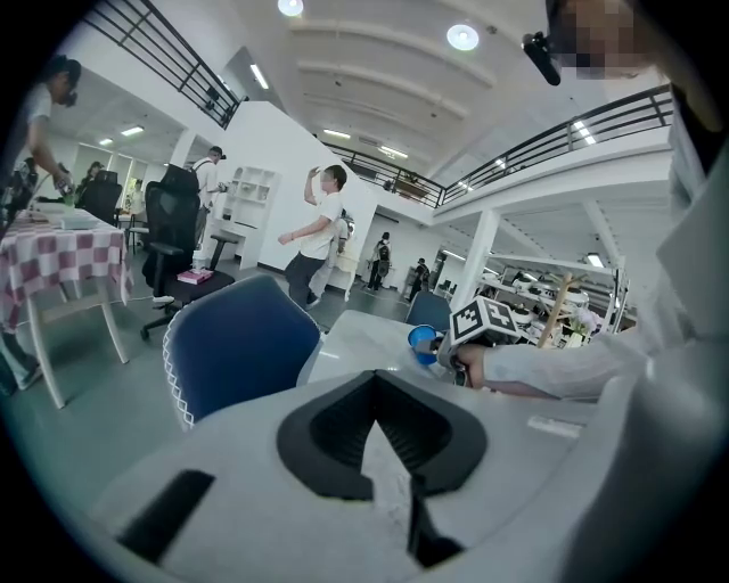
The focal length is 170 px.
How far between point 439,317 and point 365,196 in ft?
9.450

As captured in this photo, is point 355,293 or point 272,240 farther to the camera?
point 355,293

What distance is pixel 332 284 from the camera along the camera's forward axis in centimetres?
345.8

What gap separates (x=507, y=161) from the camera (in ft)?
7.530

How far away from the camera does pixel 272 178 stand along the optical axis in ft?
9.030

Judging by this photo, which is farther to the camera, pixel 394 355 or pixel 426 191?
pixel 426 191

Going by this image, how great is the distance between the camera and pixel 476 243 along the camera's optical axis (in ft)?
8.590

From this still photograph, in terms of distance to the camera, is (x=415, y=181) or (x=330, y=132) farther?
(x=330, y=132)

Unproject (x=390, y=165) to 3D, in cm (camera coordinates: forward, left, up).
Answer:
(443.5, -58.0, 357.8)

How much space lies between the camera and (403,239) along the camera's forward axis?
545.7cm

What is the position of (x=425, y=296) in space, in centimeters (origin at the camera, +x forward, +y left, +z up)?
(120.7, -39.7, -7.0)

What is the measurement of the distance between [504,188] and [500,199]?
0.637 ft

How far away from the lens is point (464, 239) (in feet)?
17.661

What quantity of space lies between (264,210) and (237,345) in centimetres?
362.6

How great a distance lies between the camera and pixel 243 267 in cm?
275.7

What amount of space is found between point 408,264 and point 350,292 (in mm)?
2574

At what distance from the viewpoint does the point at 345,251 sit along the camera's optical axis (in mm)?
3315

